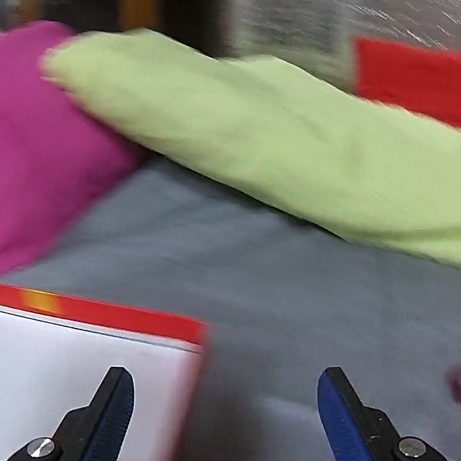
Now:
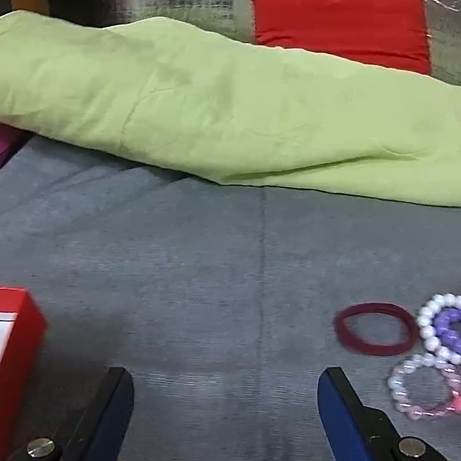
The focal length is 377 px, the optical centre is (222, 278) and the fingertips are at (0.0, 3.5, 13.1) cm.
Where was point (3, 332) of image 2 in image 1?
[171, 359]
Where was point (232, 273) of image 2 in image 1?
[363, 325]
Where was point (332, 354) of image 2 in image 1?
[446, 406]
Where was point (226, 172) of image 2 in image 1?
[351, 229]
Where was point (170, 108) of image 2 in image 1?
[306, 160]
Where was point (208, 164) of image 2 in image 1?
[337, 220]
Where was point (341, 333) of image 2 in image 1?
[452, 388]
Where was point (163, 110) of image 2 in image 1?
[300, 162]
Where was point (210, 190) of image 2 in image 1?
[336, 244]
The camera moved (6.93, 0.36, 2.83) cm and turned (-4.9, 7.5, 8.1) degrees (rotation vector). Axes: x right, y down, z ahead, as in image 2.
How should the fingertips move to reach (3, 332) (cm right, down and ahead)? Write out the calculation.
Match in image 1: (171, 359)
Lens distortion: too large to triangulate
Depth: about 20.3 cm
Right of the camera: about -13.5 cm
Down from the camera: about 3.3 cm
Offset = (right, down, depth) - fingertips = (-13.5, 3.3, 20.3) - (0.0, 3.5, 13.1) = (-13.5, -0.2, 7.2) cm
Between the fingers? no
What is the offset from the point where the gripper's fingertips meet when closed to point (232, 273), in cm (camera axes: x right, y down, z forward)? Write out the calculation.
Match in image 1: (363, 325)
Lens distortion: too large to triangulate
Depth: about 26.2 cm
Right of the camera = (x - centre x) * depth / focal length = (232 - 222) * 26.2 / 377 = 0.7 cm
Down from the camera = (y - centre y) * depth / focal length = (273 - 278) * 26.2 / 377 = -0.3 cm
Offset = (right, down, depth) - fingertips = (0.7, -0.3, 26.2) - (0.0, 3.5, 13.1) = (0.7, -3.8, 13.1) cm
Between the fingers? no
